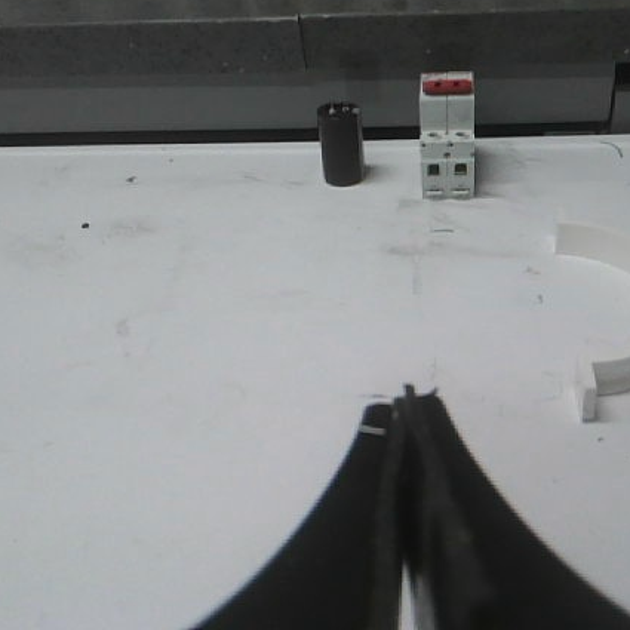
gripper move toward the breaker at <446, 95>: 1 inch to the right, then 0 inches up, then 15 inches forward
